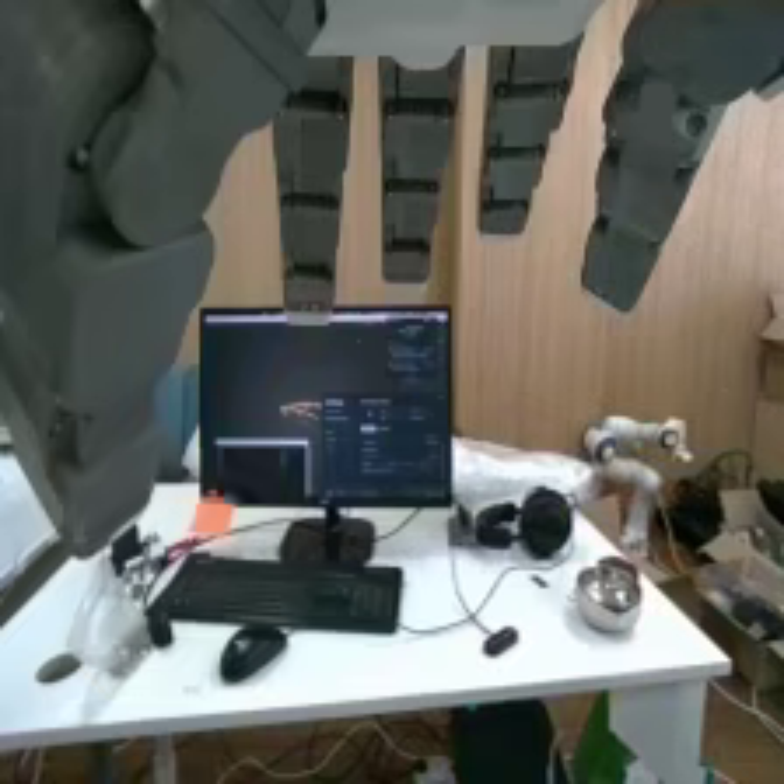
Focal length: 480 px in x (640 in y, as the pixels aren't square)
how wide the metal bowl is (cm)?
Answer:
10.5 centimeters
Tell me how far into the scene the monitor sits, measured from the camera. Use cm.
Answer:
102.7 centimeters
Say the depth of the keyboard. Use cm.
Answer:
88.8 centimeters
